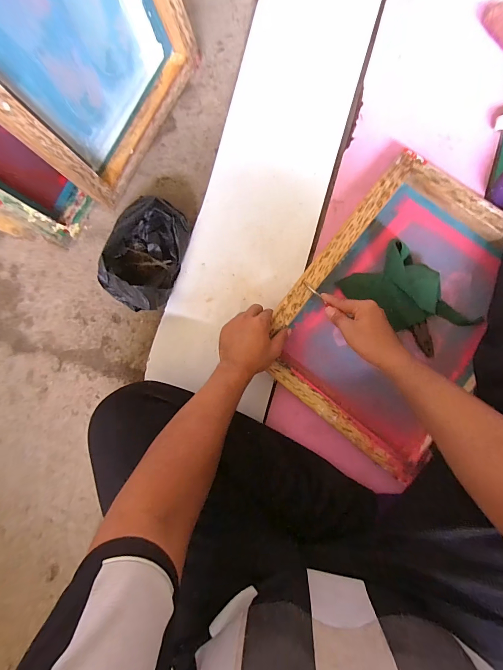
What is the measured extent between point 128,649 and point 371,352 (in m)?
0.391

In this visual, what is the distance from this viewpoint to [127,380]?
2.005ft

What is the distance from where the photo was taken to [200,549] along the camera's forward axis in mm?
410

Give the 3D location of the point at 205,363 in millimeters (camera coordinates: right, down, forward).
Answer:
(-86, 53, 591)

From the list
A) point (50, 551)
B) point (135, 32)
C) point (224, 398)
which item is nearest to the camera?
point (224, 398)

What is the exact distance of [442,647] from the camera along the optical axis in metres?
0.275

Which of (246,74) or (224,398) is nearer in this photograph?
(224,398)

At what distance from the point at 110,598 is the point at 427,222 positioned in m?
0.671

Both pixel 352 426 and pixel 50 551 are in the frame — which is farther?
pixel 50 551

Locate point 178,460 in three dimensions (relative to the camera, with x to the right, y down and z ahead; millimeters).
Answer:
(-81, 140, 350)

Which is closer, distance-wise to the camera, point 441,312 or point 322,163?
point 441,312

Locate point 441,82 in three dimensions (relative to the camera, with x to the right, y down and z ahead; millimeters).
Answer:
(352, -469, 585)

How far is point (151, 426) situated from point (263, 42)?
0.746 m

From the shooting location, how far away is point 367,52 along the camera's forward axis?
23.47 inches

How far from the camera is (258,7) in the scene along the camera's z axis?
626 mm

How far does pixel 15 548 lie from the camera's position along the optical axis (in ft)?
1.982

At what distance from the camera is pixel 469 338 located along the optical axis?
0.532m

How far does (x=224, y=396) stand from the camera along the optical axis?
436 millimetres

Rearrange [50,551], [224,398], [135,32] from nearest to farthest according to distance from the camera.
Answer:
1. [224,398]
2. [135,32]
3. [50,551]

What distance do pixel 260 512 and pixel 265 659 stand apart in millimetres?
205

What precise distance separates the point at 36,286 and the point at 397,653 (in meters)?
0.765

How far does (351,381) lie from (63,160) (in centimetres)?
60.3

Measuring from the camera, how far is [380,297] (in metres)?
0.576
